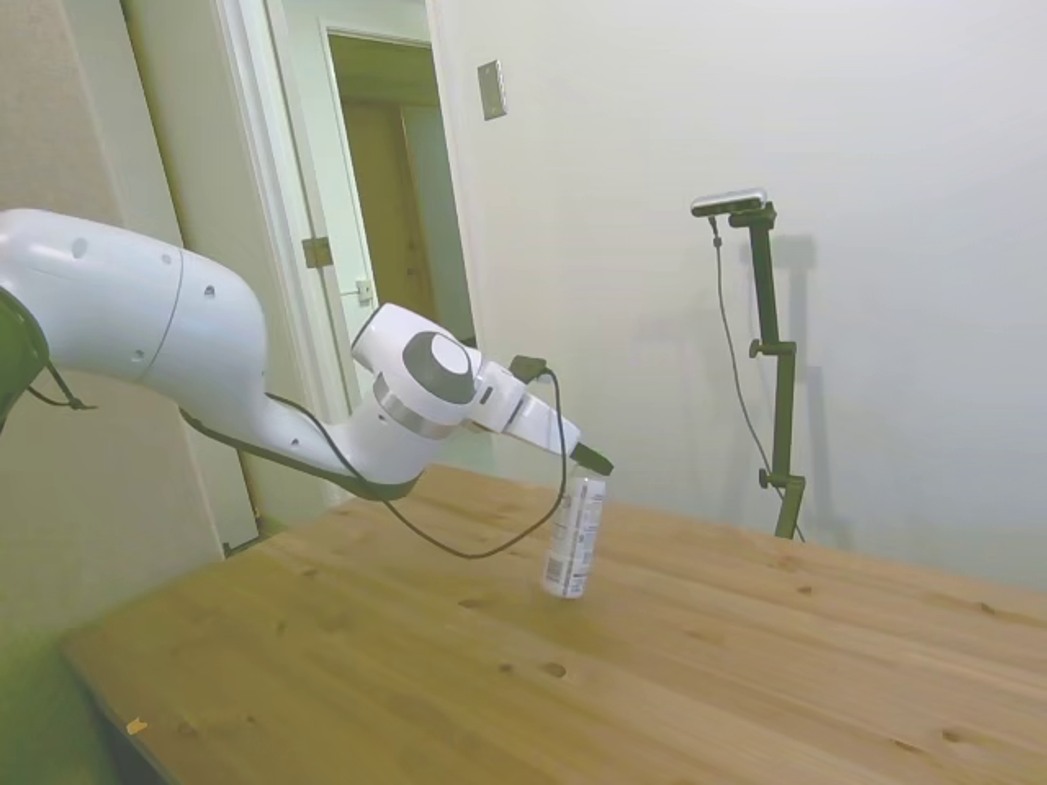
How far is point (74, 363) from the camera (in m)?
0.435
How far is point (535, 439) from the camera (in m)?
0.698
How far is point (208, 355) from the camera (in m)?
0.476
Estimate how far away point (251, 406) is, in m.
0.535
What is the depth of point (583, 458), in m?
0.799
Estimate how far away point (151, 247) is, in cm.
45.3
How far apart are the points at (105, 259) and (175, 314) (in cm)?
5.4
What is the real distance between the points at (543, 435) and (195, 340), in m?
0.360
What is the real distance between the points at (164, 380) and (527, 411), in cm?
35.1
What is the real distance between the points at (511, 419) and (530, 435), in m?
0.029
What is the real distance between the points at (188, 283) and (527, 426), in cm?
35.8
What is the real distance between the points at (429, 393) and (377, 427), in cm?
6.7
